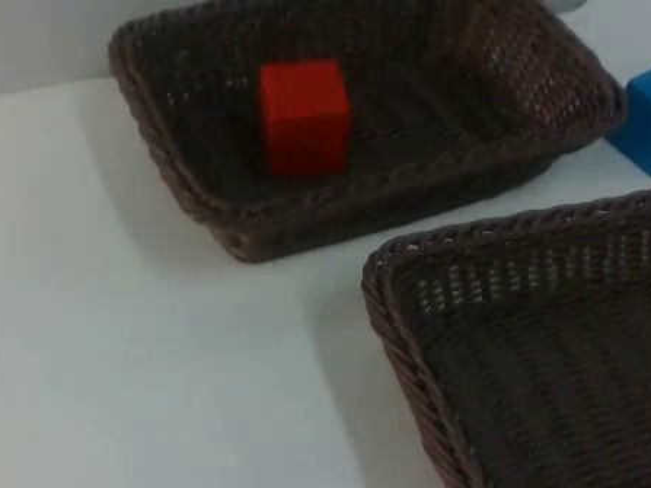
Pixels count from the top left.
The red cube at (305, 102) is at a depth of 53.7 cm.
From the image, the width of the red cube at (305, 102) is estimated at 5.2 cm.
